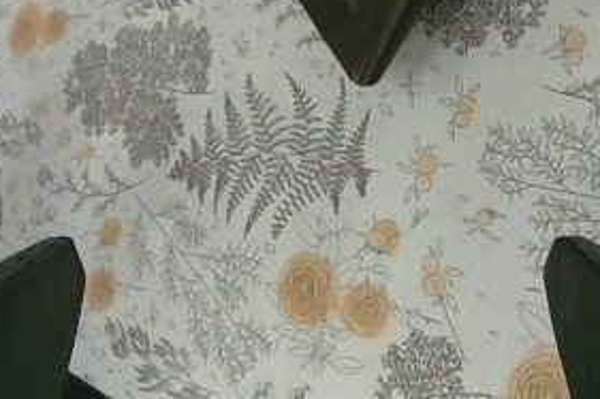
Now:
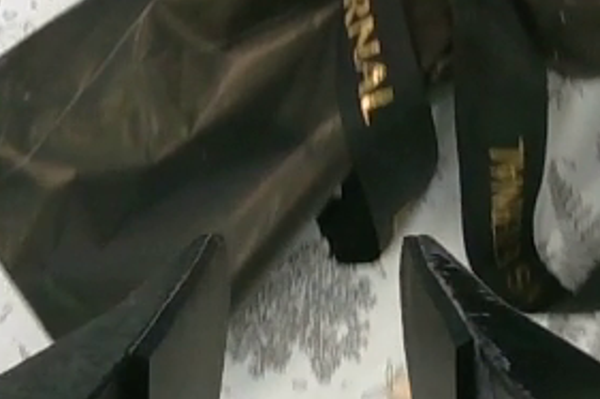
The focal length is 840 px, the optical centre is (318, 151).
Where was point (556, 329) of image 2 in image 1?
out of view
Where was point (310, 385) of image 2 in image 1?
[502, 52]
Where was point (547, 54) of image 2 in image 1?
out of view
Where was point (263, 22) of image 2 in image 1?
out of view
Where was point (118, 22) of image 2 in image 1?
out of view
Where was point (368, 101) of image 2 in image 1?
out of view
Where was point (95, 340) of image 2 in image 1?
on the gripper
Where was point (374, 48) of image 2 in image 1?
out of view
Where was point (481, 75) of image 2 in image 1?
out of view
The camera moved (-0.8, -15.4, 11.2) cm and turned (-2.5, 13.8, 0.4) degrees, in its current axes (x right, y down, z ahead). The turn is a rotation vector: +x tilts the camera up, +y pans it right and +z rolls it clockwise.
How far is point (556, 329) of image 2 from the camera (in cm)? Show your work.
Match in image 1: out of view, so can't triangulate
Depth by eye ≈ 27.8 cm
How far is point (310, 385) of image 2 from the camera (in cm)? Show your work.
Match in image 1: (502, 52)
Lens distortion: small
With the camera's turn undone = (502, 52) rotated by (2.5, -13.8, -0.4) degrees = (296, 17)
Disparity in y = 17 - 385 = -368 px
Pixels from centre = 17 - 151 = -134 px
Depth = (focal length * move down - pixels from centre * move ahead) / disparity = (840 * (-15.4) - (-134) * 11.2) / (-368) = (-12936 - (-1500.8)) / (-368) = -11435.2 / (-368) = 31.1 cm
